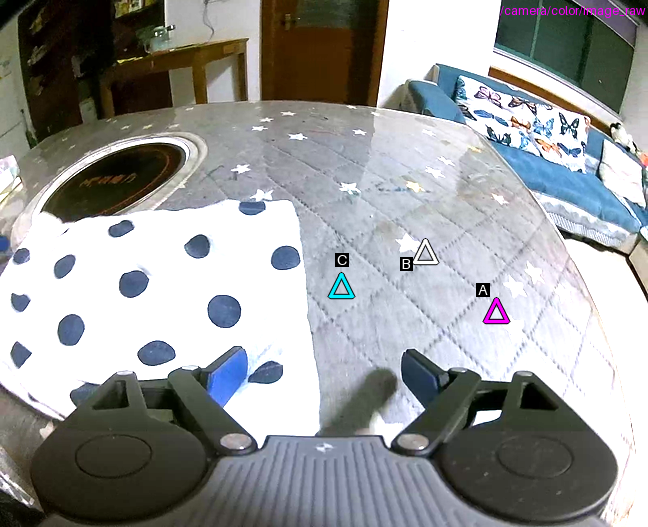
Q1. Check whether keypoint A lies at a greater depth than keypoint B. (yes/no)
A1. No.

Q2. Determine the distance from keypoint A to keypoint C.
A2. About 118 mm.

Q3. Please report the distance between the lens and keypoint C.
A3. About 207 mm.

